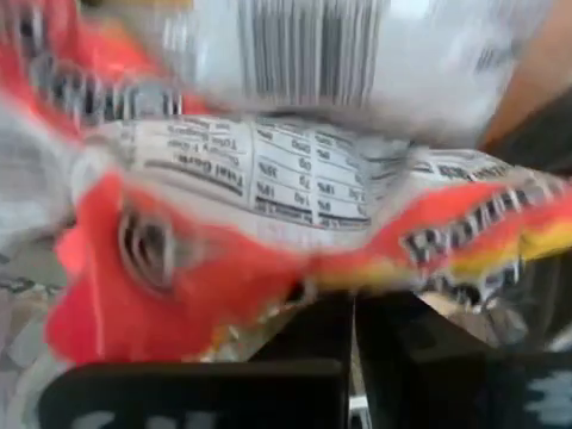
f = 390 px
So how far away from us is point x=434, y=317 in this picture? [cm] I'd estimate 6.9 cm.
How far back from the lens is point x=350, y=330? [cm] The camera is 6.9 cm from point x=350, y=330.
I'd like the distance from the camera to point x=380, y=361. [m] About 0.077 m.
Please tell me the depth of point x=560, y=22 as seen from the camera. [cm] Approximately 13.2 cm.
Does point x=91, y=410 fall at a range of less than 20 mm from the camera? No.
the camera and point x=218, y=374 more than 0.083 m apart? No.
